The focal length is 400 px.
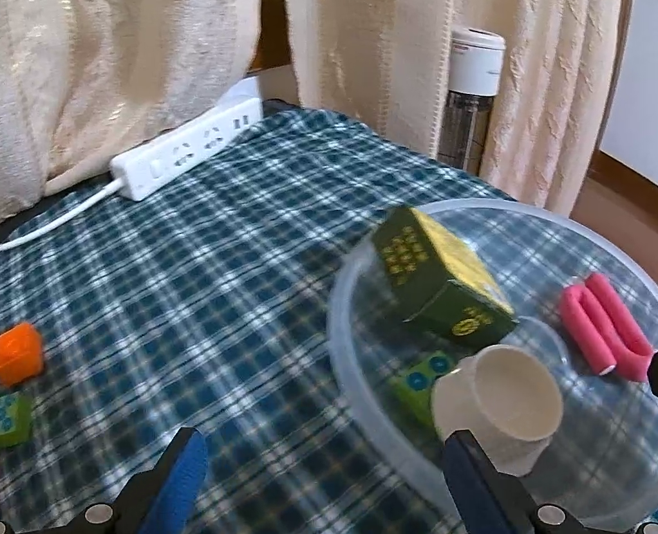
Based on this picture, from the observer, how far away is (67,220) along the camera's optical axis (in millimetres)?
332

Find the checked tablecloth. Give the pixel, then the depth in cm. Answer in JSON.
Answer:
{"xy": [218, 303], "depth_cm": 24.1}

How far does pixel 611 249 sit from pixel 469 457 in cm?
22.8

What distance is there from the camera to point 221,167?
1.246 feet

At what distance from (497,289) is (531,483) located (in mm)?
104

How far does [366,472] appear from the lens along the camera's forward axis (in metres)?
0.160

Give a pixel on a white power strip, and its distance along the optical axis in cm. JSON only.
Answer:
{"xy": [187, 148], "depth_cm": 37.3}

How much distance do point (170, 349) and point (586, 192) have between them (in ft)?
7.443

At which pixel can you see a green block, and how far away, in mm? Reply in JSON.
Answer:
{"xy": [418, 380], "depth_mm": 180}

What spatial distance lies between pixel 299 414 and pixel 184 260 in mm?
150

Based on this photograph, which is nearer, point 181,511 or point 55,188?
point 181,511

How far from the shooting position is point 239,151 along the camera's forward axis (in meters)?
0.412

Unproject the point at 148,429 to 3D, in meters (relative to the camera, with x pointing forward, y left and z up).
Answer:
(0.176, 0.093, -0.081)

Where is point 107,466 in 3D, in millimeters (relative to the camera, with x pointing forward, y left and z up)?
(159, 113, -97)

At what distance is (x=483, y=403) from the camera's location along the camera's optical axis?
148 millimetres

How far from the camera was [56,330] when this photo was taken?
0.751ft

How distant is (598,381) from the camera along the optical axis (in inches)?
7.48

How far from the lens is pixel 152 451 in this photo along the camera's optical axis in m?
0.167

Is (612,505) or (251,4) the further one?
(251,4)

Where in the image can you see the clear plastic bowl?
(637, 490)

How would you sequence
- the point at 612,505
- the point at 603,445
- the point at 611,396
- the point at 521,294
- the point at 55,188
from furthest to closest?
the point at 55,188 → the point at 521,294 → the point at 611,396 → the point at 603,445 → the point at 612,505

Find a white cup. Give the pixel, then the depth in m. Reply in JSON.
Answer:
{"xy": [507, 406], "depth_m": 0.148}

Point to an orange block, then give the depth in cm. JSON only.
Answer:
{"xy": [16, 352], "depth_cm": 18.9}
